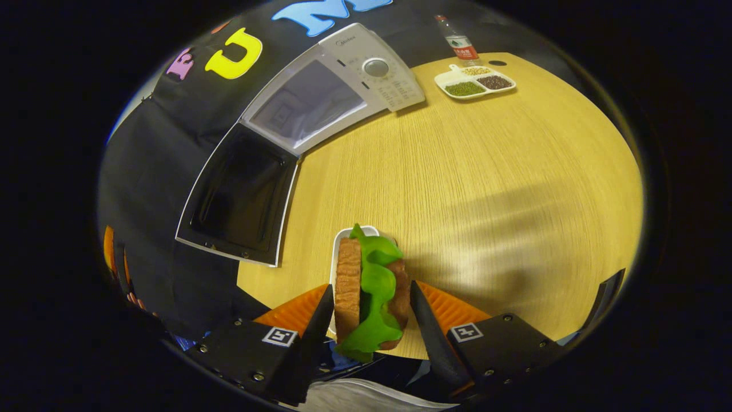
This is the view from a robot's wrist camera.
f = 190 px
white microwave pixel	[377, 74]
